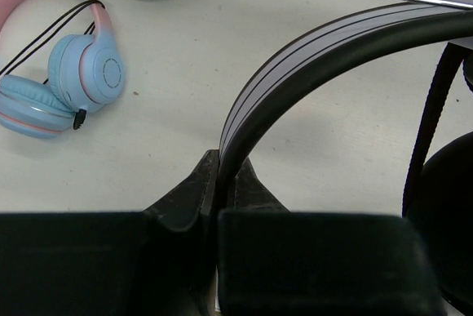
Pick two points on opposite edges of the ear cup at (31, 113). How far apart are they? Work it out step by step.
Physical span: about 5.7 cm
Opposite edges: (25, 134), (41, 84)
Span in pixels = sqrt((41 - 25)^2 + (134 - 84)^2) = 52 px
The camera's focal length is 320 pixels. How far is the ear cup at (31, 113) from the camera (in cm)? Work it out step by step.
Depth = focal length * physical span / span in pixels = 320 * 5.7 / 52 = 35.1 cm
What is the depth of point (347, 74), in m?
0.405
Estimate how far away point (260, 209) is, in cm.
8.2
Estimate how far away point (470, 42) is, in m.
0.092
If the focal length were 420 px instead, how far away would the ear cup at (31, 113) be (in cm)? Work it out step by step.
Depth = focal length * physical span / span in pixels = 420 * 5.7 / 52 = 46.0 cm
